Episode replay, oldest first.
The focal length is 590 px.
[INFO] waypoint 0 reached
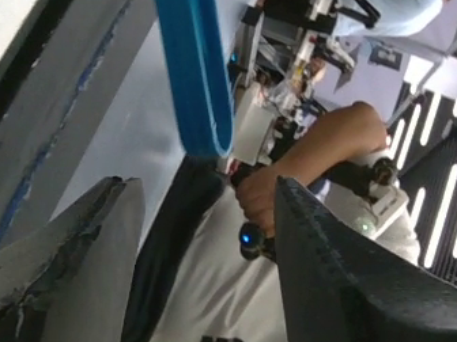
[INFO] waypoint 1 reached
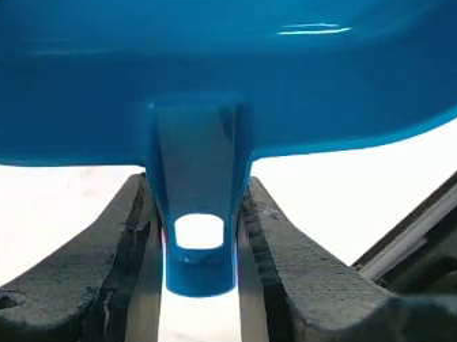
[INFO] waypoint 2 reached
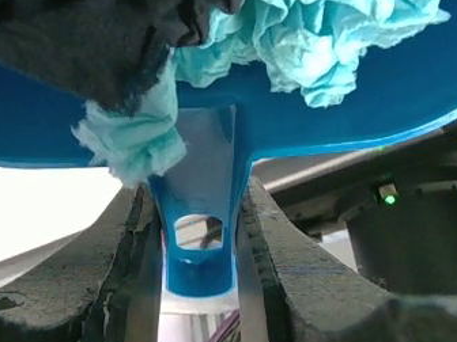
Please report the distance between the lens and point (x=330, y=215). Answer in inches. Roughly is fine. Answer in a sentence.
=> I'd say 12 inches.
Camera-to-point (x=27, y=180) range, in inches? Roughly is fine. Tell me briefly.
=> Somewhere near 9 inches.
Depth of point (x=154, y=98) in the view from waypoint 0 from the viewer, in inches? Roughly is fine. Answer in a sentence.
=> The camera is 21 inches from point (x=154, y=98) in the view from waypoint 0.
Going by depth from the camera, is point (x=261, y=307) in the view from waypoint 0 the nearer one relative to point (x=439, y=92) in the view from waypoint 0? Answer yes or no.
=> Yes.
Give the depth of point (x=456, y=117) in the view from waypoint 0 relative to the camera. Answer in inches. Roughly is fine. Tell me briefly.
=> 179 inches or so.
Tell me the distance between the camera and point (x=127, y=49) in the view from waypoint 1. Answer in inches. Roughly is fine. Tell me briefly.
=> Around 5 inches.
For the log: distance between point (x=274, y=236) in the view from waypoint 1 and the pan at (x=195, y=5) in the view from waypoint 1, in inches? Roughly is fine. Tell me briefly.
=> About 2 inches.
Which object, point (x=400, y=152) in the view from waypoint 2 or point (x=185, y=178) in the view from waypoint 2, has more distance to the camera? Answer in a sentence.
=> That would be point (x=400, y=152) in the view from waypoint 2.
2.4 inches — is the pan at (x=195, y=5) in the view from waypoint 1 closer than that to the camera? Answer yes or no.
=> No.
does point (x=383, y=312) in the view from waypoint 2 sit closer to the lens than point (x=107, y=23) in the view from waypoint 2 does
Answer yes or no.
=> Yes.
